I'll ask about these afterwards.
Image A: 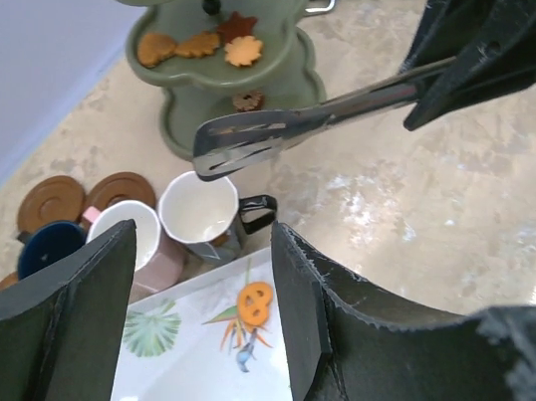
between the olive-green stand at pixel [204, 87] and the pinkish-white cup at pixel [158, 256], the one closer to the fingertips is the pinkish-white cup.
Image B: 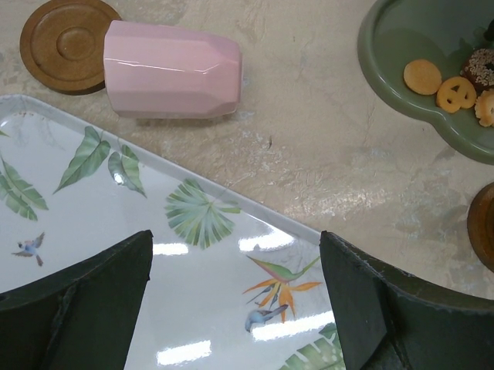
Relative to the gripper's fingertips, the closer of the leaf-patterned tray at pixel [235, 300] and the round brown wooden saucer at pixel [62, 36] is the leaf-patterned tray.
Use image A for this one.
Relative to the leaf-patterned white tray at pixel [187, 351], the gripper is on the right.
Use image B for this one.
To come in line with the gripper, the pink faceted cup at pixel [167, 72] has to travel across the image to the right.
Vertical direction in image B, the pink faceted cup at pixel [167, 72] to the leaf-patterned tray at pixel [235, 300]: down.
